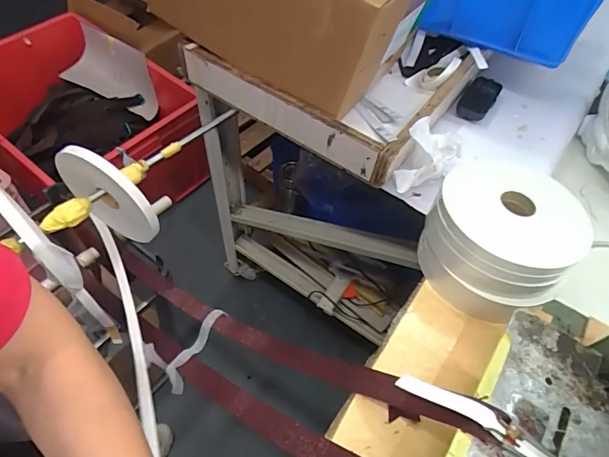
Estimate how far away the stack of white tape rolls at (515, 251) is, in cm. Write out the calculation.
Opposite edges: (418, 241), (593, 241)
True span: about 20.6 cm
Span in the image = 593 - 418 = 175 px
Focal length: about 420 px
Depth = focal length * true span / span in the image = 420 * 20.6 / 175 = 49.4 cm
